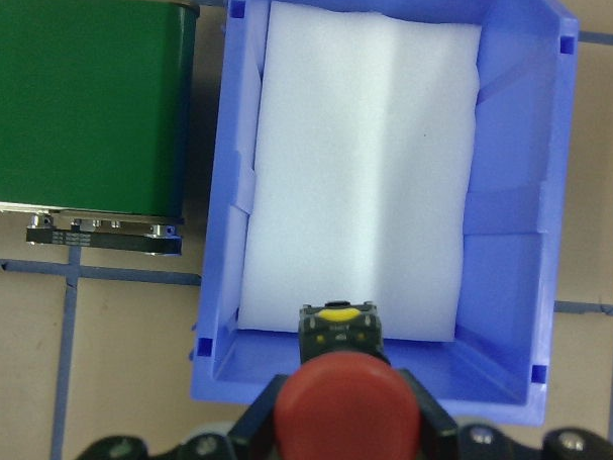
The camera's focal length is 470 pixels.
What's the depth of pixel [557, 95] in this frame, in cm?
28.0 centimeters
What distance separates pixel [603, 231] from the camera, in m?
0.402 meters
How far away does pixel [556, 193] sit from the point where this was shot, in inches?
11.0 inches
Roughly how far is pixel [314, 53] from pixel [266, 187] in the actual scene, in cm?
11.7 centimeters
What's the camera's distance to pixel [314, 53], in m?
0.381 meters
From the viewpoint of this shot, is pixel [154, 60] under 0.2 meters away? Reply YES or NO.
NO
